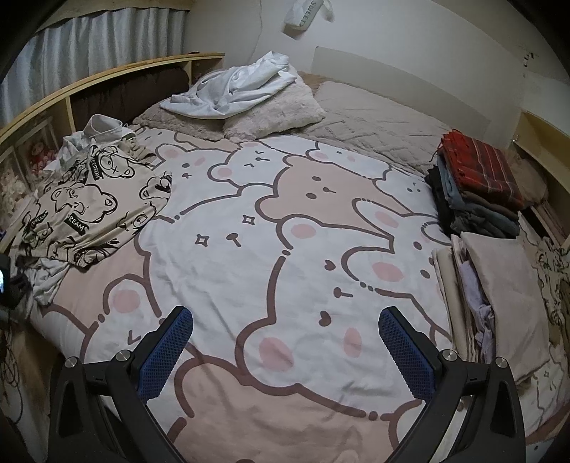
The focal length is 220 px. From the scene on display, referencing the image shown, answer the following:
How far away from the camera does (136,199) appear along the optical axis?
1.309ft

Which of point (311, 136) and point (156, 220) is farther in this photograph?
point (311, 136)

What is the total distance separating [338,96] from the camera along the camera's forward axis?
75.9 cm

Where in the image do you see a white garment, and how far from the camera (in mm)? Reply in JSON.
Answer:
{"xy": [235, 89], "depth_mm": 611}

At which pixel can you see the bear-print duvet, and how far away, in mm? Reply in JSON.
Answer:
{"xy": [285, 220], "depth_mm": 427}

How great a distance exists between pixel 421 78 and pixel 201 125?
45.89 inches

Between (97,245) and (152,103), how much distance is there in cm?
76.2

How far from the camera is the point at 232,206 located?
444mm

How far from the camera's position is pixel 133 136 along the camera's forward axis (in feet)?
1.652

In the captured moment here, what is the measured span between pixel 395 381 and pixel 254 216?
0.377m

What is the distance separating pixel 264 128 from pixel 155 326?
2.264 ft

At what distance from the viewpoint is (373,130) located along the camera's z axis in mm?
715

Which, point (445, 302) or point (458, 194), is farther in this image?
point (458, 194)

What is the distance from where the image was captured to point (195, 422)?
17.3 cm

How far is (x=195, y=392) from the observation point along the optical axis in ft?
0.649

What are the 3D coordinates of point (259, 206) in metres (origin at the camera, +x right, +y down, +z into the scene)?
(-0.056, -0.079, 0.454)

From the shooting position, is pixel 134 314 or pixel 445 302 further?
pixel 445 302

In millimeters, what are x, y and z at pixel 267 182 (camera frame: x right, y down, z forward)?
(-48, -152, 524)

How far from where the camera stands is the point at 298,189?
0.513m
